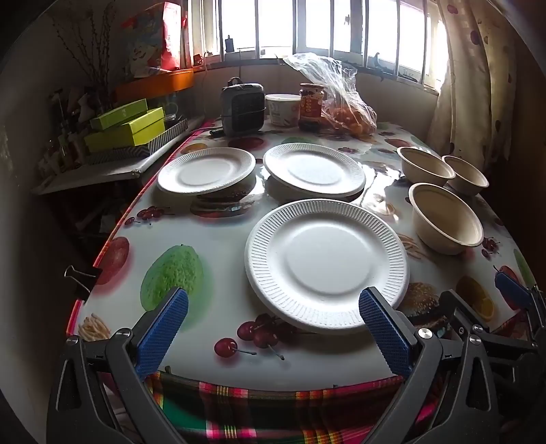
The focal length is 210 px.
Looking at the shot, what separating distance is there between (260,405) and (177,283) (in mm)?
141

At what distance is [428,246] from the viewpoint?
0.222 metres

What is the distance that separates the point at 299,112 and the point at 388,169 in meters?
0.308

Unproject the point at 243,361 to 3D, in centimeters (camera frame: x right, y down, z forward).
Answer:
(-2.3, 10.5, 14.2)

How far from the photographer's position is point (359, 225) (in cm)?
24.4

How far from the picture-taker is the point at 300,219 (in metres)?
0.255

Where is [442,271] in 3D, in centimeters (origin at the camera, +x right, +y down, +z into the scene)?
(21.2, 5.1, 19.2)

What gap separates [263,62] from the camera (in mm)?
612

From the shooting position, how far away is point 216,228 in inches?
9.97

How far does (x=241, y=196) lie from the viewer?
301 mm

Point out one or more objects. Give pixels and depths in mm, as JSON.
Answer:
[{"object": "fruit-printed glossy tablecloth", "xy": [212, 246], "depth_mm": 233}]

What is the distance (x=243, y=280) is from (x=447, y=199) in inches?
12.63

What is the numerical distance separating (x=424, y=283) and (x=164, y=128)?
0.727 meters

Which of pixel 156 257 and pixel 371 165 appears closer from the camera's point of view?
pixel 156 257

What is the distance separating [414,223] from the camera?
0.238 metres

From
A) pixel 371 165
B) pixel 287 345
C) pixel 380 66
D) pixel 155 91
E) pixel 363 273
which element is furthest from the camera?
pixel 380 66

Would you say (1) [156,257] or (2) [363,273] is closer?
(2) [363,273]

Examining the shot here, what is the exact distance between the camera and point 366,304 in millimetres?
99
